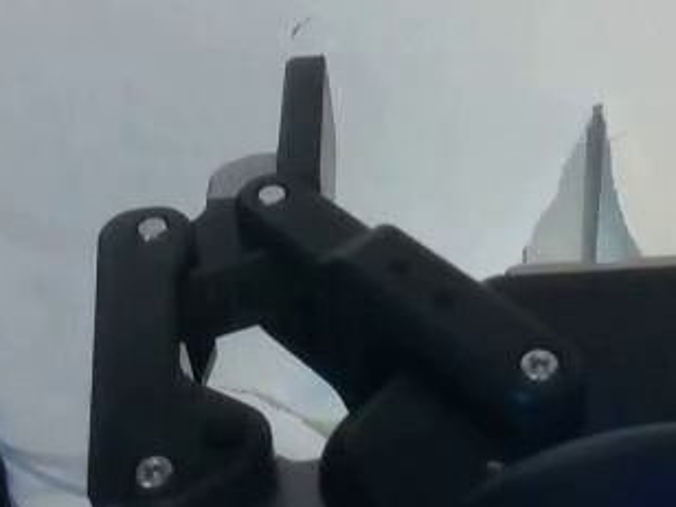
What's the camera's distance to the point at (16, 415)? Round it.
Roughly 88 cm from the viewpoint.
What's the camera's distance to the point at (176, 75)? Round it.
Roughly 68 cm from the viewpoint.
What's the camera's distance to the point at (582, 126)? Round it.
Roughly 68 cm from the viewpoint.
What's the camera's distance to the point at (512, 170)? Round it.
Roughly 71 cm from the viewpoint.
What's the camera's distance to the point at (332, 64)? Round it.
Roughly 67 cm from the viewpoint.
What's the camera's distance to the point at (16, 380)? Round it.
Roughly 86 cm from the viewpoint.
